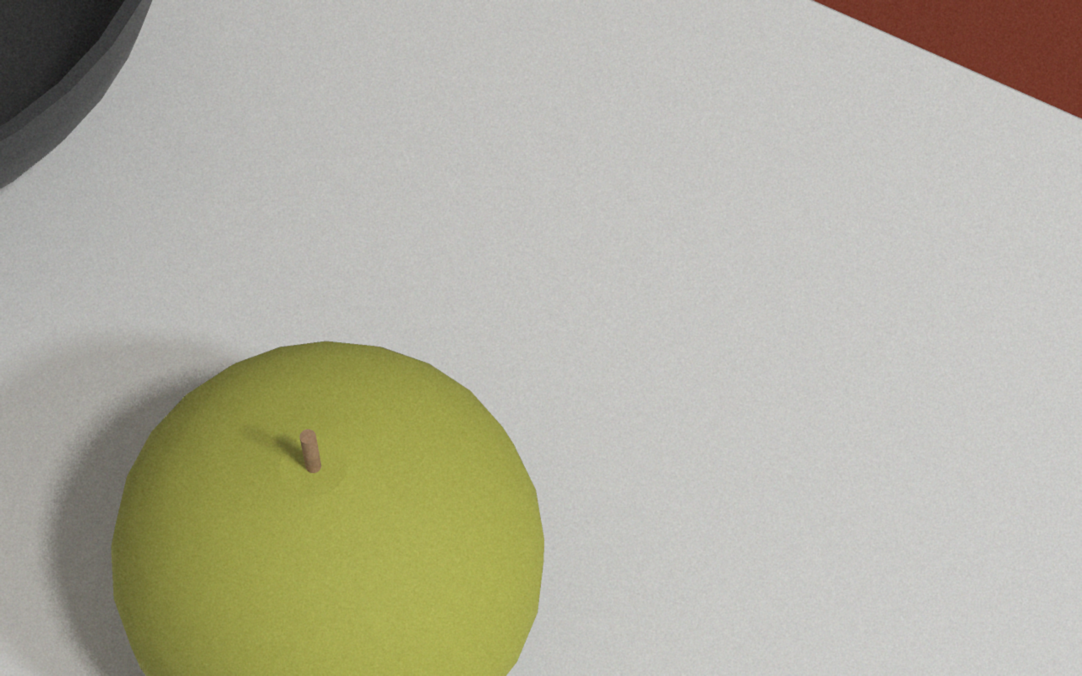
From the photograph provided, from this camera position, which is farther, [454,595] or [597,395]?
[597,395]

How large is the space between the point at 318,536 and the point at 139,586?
33 millimetres

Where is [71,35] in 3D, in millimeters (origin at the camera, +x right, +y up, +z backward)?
(-101, 65, -430)

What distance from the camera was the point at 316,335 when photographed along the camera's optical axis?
1.328 feet

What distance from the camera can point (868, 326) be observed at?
16.04 inches

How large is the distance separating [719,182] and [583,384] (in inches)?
2.25

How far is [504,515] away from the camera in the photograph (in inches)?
12.79

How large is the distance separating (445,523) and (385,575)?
1.3 centimetres

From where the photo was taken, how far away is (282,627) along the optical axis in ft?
1.012

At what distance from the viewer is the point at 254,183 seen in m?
0.423

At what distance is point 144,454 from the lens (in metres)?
0.332

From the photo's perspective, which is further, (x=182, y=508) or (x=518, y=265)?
(x=518, y=265)

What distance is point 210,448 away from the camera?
319mm

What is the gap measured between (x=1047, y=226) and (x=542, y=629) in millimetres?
140

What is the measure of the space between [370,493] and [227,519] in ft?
0.074

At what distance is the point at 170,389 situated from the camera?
398mm

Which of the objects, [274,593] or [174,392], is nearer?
[274,593]

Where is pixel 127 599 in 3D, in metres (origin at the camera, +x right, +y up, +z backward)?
(-0.067, -0.042, -0.325)

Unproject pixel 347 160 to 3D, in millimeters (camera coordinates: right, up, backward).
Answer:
(-41, 38, -426)

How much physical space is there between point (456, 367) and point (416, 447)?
0.272ft

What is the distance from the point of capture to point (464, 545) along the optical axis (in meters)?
0.317
